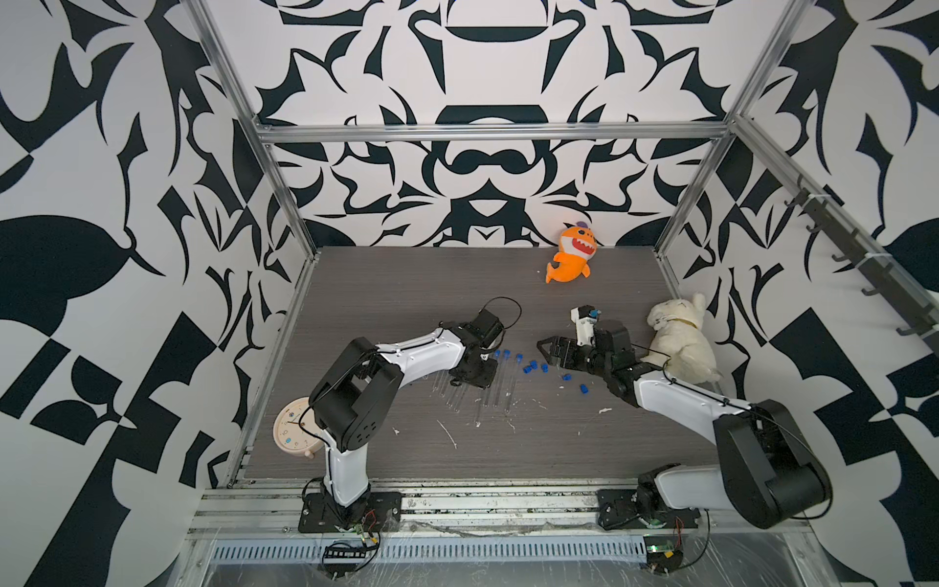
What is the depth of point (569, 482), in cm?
80.5
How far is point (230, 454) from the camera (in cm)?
86.3
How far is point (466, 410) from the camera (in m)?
0.884
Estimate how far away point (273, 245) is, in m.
1.074
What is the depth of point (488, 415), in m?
0.883
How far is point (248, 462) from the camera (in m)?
0.816
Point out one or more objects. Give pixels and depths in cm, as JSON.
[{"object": "orange shark plush toy", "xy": [577, 244], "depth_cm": 114.2}]
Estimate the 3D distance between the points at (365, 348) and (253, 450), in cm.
53.8
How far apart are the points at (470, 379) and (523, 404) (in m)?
0.166
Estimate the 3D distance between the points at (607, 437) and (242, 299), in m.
0.942
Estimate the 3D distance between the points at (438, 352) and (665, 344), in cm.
59.0
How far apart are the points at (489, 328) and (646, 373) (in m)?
0.299
